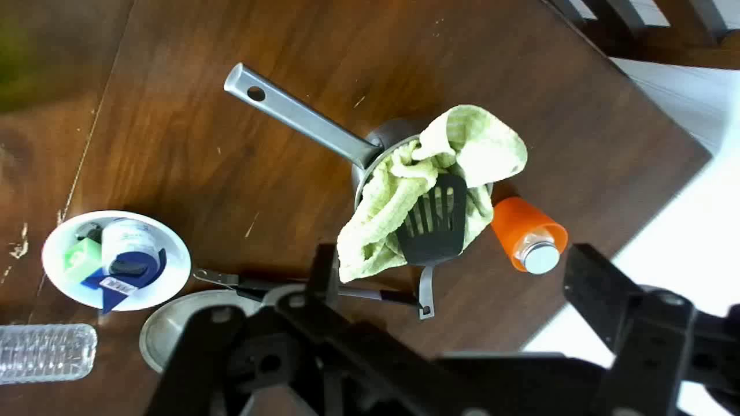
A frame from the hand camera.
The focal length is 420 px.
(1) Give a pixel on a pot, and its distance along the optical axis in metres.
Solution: 370,168, 0.429 meters
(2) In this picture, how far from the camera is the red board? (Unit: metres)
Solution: I can't tell, because I don't see any red board.
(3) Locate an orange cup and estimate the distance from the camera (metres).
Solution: 523,230, 0.550 meters
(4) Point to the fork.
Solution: No fork in view, so I can't say.
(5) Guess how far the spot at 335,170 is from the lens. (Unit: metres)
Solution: 0.504 meters.
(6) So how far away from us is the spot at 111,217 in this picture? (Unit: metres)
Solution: 0.454 meters.
